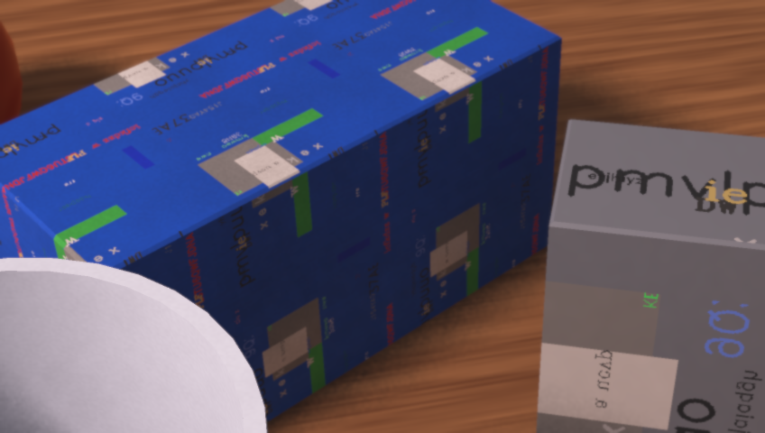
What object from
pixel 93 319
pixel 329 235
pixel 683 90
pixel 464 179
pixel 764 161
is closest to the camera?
pixel 93 319

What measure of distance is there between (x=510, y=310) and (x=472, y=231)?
2.6 centimetres

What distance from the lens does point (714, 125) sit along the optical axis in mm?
421

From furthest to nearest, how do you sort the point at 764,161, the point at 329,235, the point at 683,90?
the point at 683,90
the point at 329,235
the point at 764,161

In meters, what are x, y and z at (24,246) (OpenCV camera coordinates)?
(-0.081, 0.007, 0.296)

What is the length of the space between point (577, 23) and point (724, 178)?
211 millimetres

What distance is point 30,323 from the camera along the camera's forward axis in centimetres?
20.7

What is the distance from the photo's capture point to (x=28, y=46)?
1.550 ft

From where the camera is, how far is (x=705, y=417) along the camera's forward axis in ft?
0.94

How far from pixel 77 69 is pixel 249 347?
18.8cm

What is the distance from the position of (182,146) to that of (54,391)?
0.10 m

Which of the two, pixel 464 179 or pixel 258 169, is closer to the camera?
pixel 258 169

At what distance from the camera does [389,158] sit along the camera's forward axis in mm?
310

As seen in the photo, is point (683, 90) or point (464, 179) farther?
point (683, 90)

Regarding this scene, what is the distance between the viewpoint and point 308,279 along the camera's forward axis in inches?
12.24

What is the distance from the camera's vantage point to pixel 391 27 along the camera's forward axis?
33.8 cm

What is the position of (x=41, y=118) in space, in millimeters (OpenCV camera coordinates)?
(-81, -23, 311)

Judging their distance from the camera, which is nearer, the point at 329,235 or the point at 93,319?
the point at 93,319

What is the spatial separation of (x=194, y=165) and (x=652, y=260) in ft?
0.34

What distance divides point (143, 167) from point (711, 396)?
13.4cm

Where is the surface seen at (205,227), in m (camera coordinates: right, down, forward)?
(-0.038, 0.002, 0.280)

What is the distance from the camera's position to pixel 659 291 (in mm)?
266

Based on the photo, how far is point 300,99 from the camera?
31.4 cm
